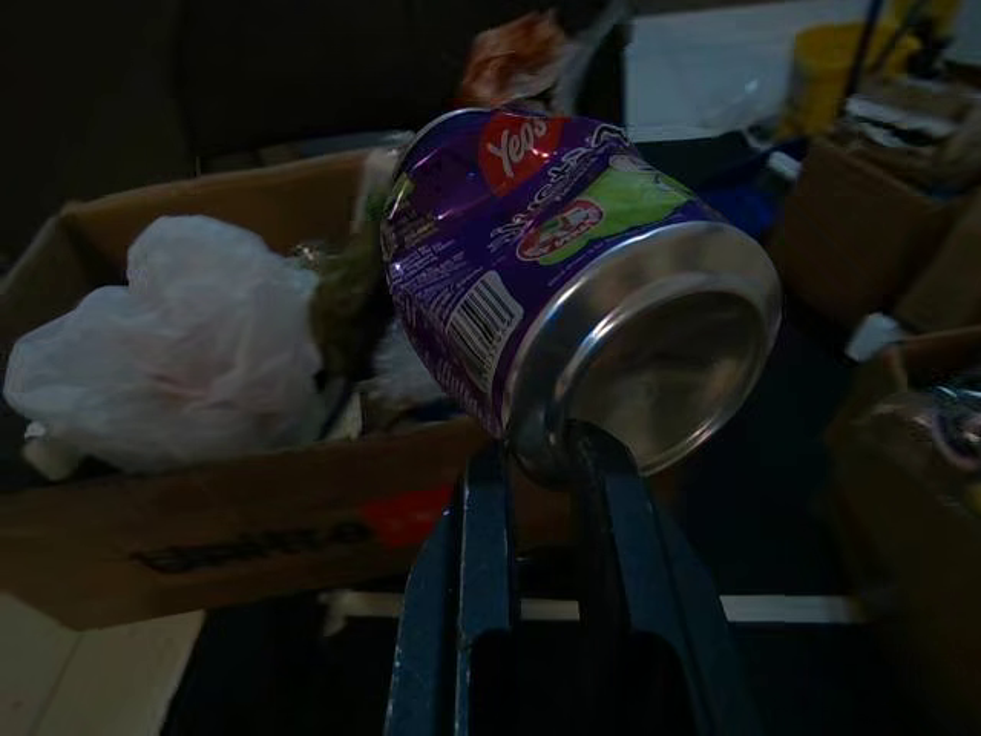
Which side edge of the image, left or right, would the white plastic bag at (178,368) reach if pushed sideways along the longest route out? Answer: right
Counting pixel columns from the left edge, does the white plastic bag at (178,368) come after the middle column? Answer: no
